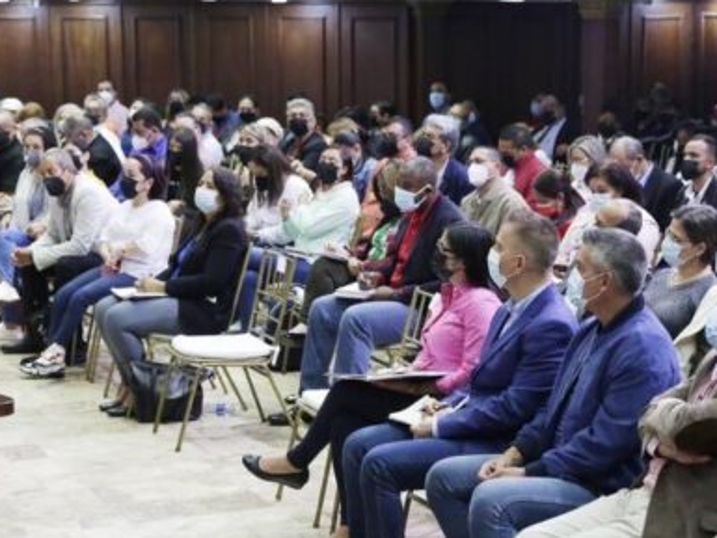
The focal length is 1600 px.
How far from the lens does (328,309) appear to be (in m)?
8.08

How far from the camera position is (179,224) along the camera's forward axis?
9510 millimetres

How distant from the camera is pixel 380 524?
5.45 m

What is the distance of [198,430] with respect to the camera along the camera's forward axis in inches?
321

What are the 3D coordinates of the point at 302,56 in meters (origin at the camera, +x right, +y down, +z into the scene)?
(-0.69, -2.63, 19.96)

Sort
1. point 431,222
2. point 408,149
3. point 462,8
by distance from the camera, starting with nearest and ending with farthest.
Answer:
point 431,222
point 408,149
point 462,8

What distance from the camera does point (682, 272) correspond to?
6.26 m

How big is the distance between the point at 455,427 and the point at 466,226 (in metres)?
0.97

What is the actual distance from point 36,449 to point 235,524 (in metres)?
1.62

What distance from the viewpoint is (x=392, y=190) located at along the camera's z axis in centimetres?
860

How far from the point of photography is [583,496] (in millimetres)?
4895

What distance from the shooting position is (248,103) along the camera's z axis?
16450mm

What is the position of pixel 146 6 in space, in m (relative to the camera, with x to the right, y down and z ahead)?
(-2.64, -3.27, 20.10)

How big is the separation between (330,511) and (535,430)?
72.8 inches

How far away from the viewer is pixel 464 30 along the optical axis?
1931 centimetres

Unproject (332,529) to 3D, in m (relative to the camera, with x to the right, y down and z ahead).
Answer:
(-0.10, 1.03, 6.32)

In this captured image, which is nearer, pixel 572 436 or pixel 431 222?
pixel 572 436

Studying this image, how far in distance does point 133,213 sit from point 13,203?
193cm

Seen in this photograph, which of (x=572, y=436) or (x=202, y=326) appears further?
(x=202, y=326)

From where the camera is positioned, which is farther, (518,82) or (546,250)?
(518,82)

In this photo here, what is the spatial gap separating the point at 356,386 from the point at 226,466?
173 centimetres

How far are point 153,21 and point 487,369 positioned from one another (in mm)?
15350

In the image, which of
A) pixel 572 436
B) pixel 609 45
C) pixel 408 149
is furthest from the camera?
pixel 609 45
